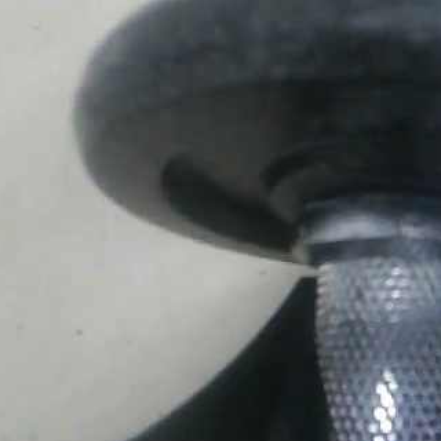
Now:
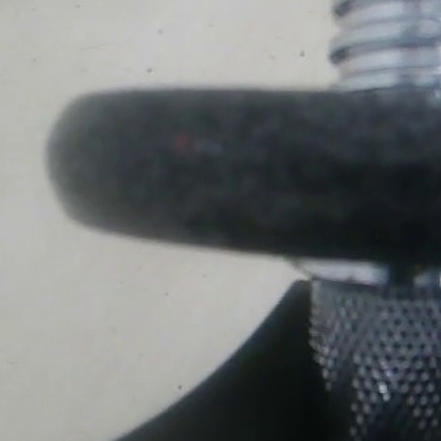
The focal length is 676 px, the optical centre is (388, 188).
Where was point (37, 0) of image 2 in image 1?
out of view
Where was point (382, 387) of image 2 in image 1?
moved
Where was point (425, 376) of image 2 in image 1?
moved
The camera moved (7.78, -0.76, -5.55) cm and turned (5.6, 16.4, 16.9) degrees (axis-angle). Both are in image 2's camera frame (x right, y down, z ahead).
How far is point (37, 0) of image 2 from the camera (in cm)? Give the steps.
Same point in image 1: out of view, so can't triangulate
Depth ≈ 24.3 cm
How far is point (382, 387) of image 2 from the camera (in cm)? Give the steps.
Same point in image 1: it moved, so can't triangulate
Depth ≈ 8.7 cm
